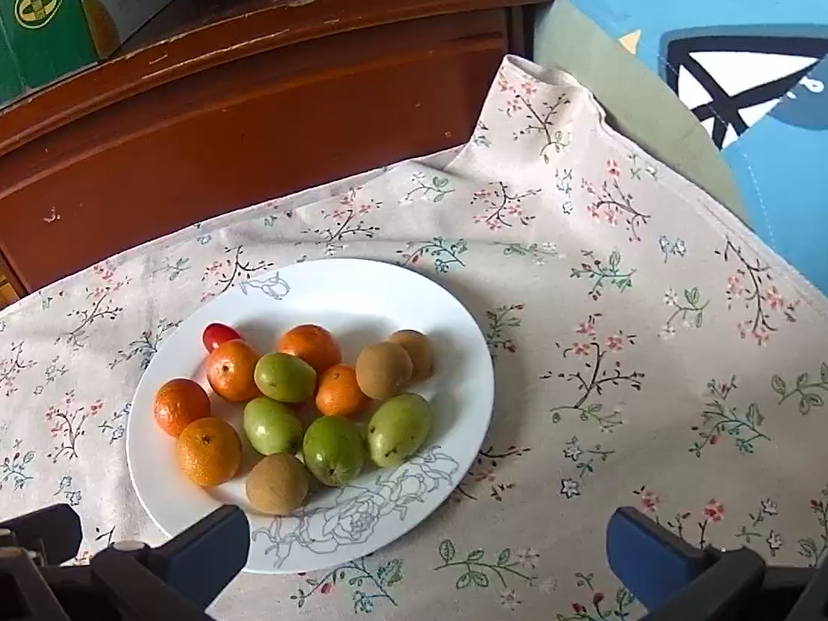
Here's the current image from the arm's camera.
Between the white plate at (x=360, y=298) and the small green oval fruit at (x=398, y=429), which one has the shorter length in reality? the small green oval fruit
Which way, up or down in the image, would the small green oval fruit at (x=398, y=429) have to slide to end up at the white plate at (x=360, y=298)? up
